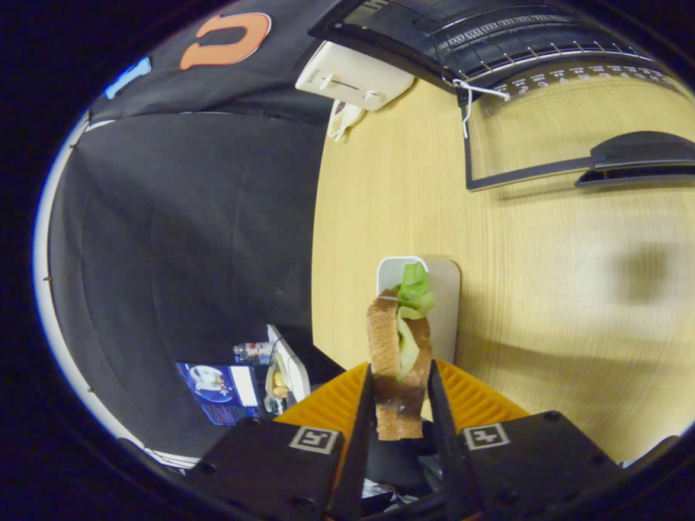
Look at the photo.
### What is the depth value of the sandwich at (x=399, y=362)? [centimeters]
About 11.6 cm

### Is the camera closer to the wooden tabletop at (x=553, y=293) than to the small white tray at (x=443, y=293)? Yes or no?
Yes

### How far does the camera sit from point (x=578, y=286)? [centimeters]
About 10.9 cm

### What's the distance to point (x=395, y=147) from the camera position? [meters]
About 0.295 m

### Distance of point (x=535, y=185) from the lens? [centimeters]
About 14.1 cm

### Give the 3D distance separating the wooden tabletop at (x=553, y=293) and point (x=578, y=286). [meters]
About 0.020 m

